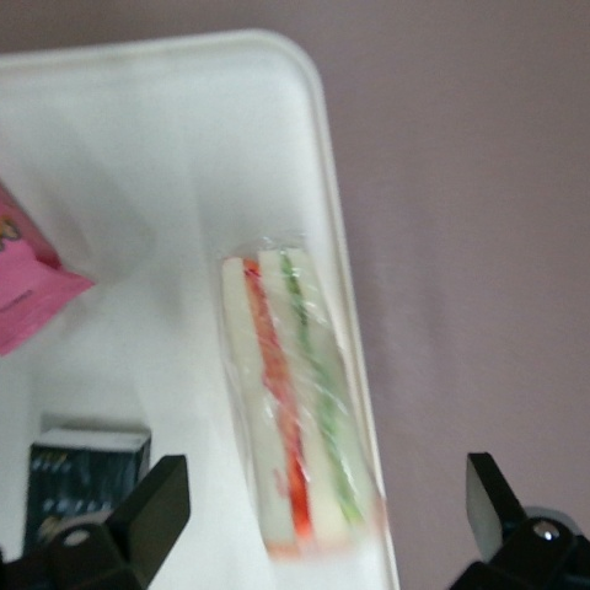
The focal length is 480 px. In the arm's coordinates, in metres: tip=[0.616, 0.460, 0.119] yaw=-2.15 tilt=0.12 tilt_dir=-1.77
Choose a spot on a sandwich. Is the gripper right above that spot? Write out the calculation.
Sandwich: at (293, 407)
Spot straight below the gripper: (324, 394)
Error right in the image ≈ -0.015 m
Error up in the image ≈ -0.005 m
Image right, in the arm's axes = (cos(yaw), sin(yaw)) = (cos(-2.15), sin(-2.15)) = (-0.547, -0.837)
Image up, in the arm's axes = (-sin(yaw), cos(yaw)) = (0.837, -0.547)
Move = error right * image right + error up * image up = -0.015 * (-0.547, -0.837) + (-0.005) * (0.837, -0.547) = (0.004, 0.015) m
New position = tip + move = (0.616, 0.460) + (0.004, 0.015) = (0.620, 0.475) m
Distance to move = sqrt(0.004^2 + 0.015^2) = 0.016 m
Lined up (within 0.02 m)? 0.016 < 0.02, so yes
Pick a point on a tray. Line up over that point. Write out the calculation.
Tray: at (186, 74)
Spot straight below the gripper: (324, 394)
Error right in the image ≈ -0.068 m
Error up in the image ≈ 0.165 m
Image right, in the arm's axes = (cos(yaw), sin(yaw)) = (cos(-2.15), sin(-2.15)) = (-0.547, -0.837)
Image up, in the arm's axes = (-sin(yaw), cos(yaw)) = (0.837, -0.547)
Move = error right * image right + error up * image up = -0.068 * (-0.547, -0.837) + 0.165 * (0.837, -0.547) = (0.175, -0.033) m
New position = tip + move = (0.616, 0.460) + (0.175, -0.033) = (0.791, 0.427) m
Distance to move = sqrt(0.175^2 + (-0.033)^2) = 0.178 m
Already lined up (within 0.02 m)? 0.178 >= 0.02, so no
